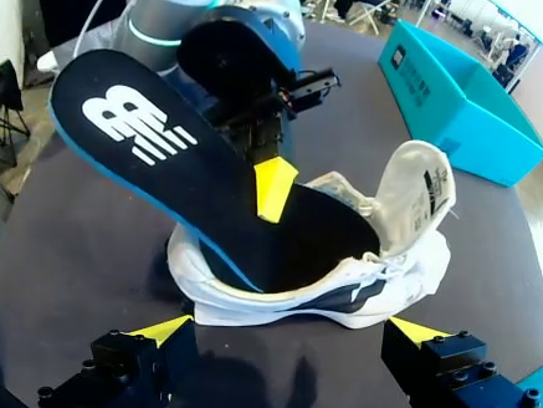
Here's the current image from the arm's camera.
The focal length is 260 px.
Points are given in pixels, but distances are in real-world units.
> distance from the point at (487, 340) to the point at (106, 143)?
The point at (487, 340) and the point at (106, 143) are 17.7 inches apart.
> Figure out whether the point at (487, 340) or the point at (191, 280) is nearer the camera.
In the comparison between the point at (191, 280) and the point at (487, 340), the closer to the camera is the point at (191, 280).
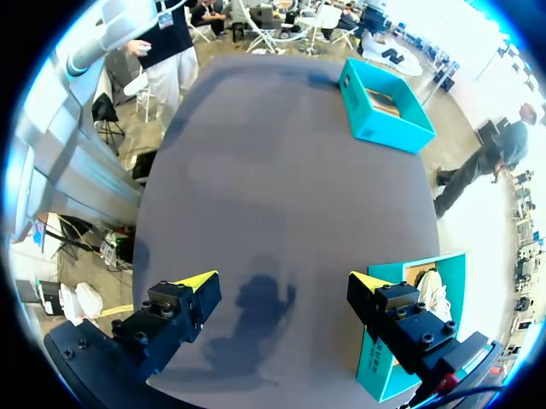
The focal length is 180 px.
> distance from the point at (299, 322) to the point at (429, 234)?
The point at (299, 322) and the point at (429, 234) are 19.9 inches apart.
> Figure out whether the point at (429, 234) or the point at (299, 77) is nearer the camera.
In the comparison between the point at (299, 77) and the point at (429, 234), the closer to the camera is the point at (429, 234).
